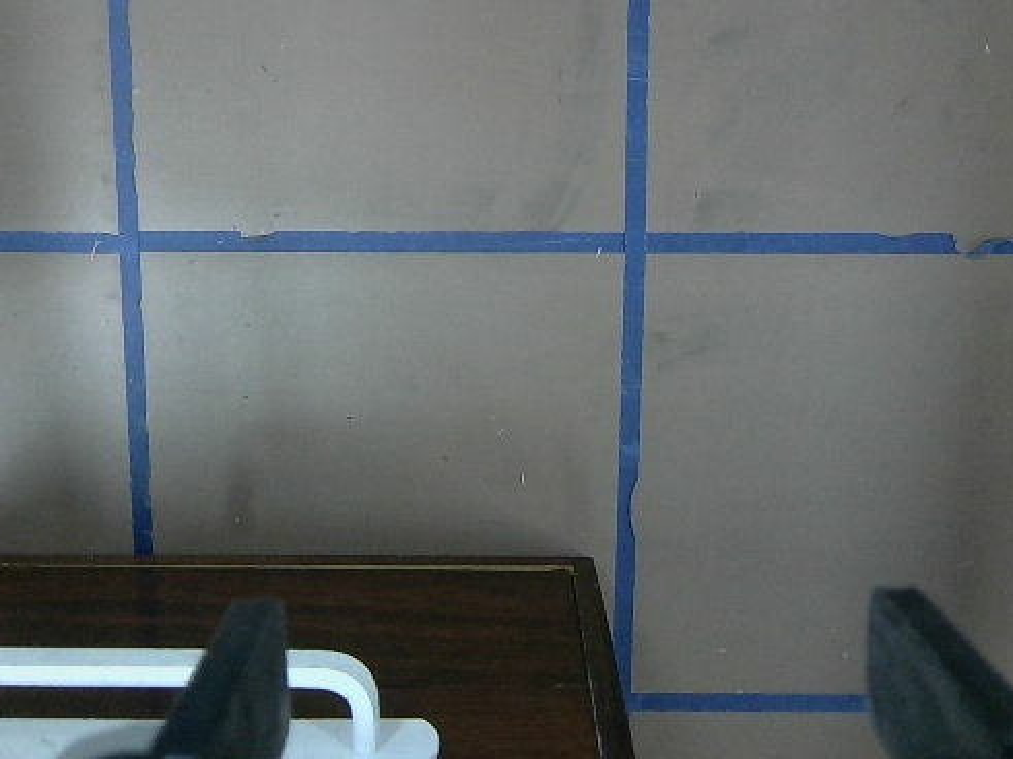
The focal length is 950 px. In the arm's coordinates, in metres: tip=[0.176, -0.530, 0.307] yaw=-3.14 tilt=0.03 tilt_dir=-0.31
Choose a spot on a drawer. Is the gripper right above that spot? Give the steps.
Drawer: at (454, 634)
Where the gripper would land: (541, 328)
Error right in the image ≈ -0.039 m
Error up in the image ≈ -0.122 m
Image right, in the arm's axes = (cos(yaw), sin(yaw)) = (cos(-3.14), sin(-3.14)) = (-1.000, -0.002)
Image up, in the arm's axes = (-sin(yaw), cos(yaw)) = (0.002, -1.000)
Move = error right · image right + error up · image up = -0.039 · (-1.000, -0.002) + (-0.122) · (0.002, -1.000) = (0.039, 0.122) m
Goal = tip + move = (0.176, -0.530) + (0.039, 0.122) = (0.215, -0.408) m
Length of the move = √(0.039² + 0.122²) = 0.128 m
Lined up (within 0.02 m)? 0.128 ≥ 0.02, so no
